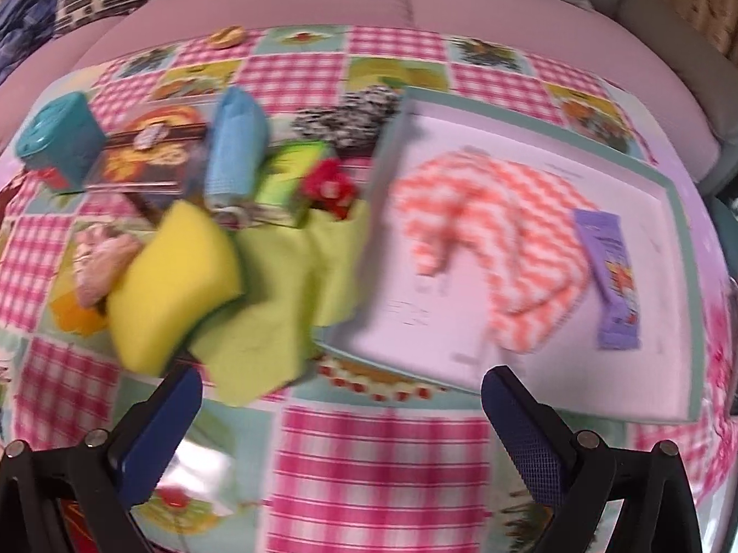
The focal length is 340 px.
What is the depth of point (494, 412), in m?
0.093
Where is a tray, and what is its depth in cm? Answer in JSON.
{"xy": [413, 325], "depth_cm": 20.1}
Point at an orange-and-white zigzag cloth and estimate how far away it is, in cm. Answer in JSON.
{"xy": [511, 211], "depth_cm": 18.6}
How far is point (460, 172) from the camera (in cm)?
19.5
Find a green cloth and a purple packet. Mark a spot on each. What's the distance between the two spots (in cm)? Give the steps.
Green cloth: at (255, 345), depth ≈ 19.1 cm
Purple packet: at (599, 231), depth ≈ 18.9 cm
Difference in the image plane ≈ 24.8 cm
Depth difference = 19.1 - 18.9 = 0.2 cm
Total distance = √(difference in the image plane² + depth difference²) = √(24.8² + 0.2²) = 24.8 cm
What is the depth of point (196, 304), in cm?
16.9
